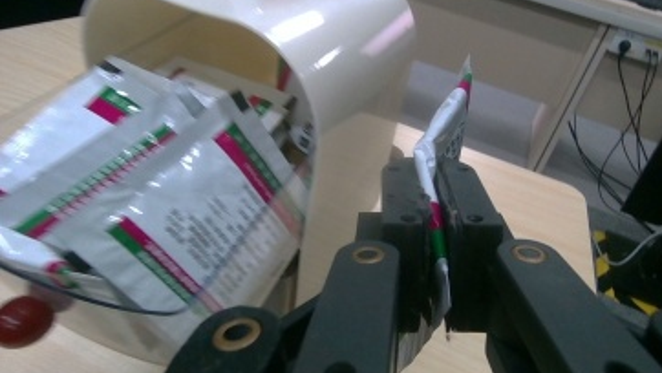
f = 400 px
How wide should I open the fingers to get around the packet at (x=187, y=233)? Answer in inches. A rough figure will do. 3 inches
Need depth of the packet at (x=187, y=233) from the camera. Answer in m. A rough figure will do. 0.15 metres
